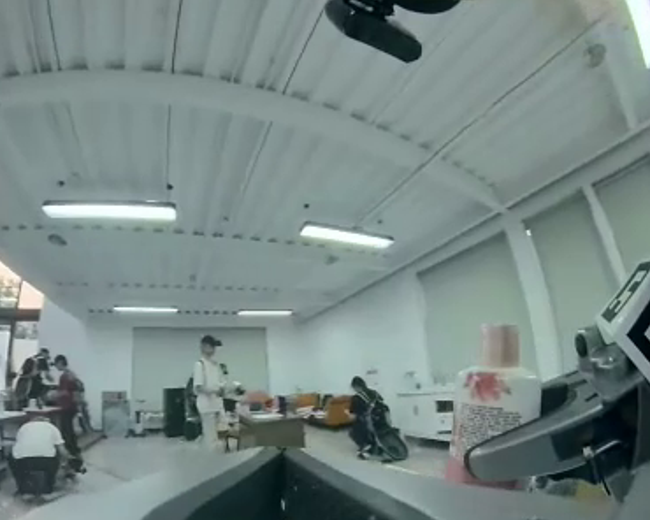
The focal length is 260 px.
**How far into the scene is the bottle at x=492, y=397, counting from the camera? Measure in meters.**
Close to 0.164 meters.

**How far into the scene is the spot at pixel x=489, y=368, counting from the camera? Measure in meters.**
Close to 0.179 meters.

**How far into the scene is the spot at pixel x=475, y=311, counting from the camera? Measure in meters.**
Close to 3.562 meters.

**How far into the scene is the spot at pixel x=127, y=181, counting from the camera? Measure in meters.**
Close to 2.119 meters.

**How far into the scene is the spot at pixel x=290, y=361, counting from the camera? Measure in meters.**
Close to 6.143 meters.

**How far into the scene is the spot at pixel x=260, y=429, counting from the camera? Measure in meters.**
Close to 2.028 meters.

